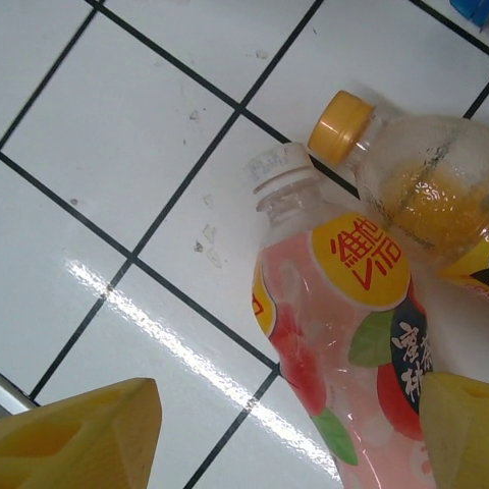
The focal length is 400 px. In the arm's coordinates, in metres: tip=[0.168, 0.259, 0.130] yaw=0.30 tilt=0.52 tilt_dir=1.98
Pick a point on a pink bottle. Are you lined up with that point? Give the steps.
Pink bottle: at (341, 337)
Spot straight below the gripper: (298, 345)
Gap right in the picture ≈ 0.017 m
Gap up in the picture ≈ 0.003 m
Picture right, in the arm's axes = (cos(yaw), sin(yaw)) = (cos(0.30), sin(0.30)) = (0.955, 0.296)
Picture up, in the arm's axes = (-sin(yaw), cos(yaw)) = (-0.296, 0.955)
Move = gap right × picture right + gap up × picture up = 0.017 × (0.955, 0.296) + 0.003 × (-0.296, 0.955) = (0.015, 0.008) m
New position = tip + move = (0.168, 0.259) + (0.015, 0.008) = (0.183, 0.267) m
Length of the move = √(0.015² + 0.008²) = 0.017 m
Lined up (within 0.02 m)? 0.017 < 0.02, so yes
